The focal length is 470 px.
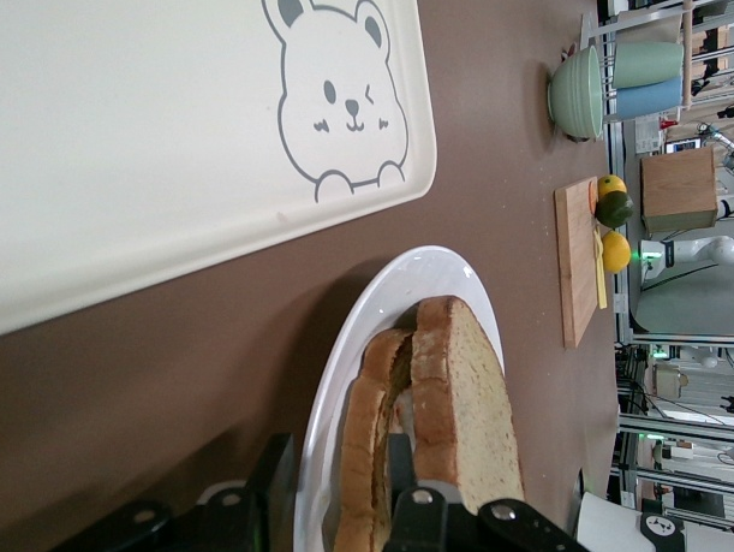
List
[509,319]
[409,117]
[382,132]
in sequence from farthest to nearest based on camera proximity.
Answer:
1. [509,319]
2. [409,117]
3. [382,132]

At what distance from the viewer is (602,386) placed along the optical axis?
3.458 ft

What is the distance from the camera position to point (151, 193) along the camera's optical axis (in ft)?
0.479

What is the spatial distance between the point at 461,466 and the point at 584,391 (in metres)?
0.763

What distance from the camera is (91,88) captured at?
0.434 feet

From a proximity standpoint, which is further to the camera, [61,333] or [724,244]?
[724,244]

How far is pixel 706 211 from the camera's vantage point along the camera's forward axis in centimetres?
240.1

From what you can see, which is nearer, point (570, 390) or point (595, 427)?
point (570, 390)

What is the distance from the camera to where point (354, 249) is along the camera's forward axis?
0.785 ft

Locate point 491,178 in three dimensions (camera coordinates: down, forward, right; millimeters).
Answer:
(-90, 430, 115)

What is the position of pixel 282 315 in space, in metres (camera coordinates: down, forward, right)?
(0.017, 0.194, -0.035)

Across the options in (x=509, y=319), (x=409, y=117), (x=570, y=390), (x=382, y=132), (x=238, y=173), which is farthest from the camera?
(x=570, y=390)

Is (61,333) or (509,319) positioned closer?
(61,333)

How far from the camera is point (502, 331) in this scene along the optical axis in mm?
441

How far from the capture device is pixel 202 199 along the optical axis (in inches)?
6.37

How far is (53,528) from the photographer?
12.0 centimetres

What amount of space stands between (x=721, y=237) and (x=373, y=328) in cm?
257.5

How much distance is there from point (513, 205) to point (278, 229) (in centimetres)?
35.3

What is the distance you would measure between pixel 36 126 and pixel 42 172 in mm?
12

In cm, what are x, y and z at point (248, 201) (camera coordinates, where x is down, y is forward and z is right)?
(-2.8, 17.9, -4.6)

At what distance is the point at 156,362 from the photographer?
0.146m

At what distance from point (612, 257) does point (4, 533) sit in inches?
40.02

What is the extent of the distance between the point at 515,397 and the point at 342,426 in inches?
12.58
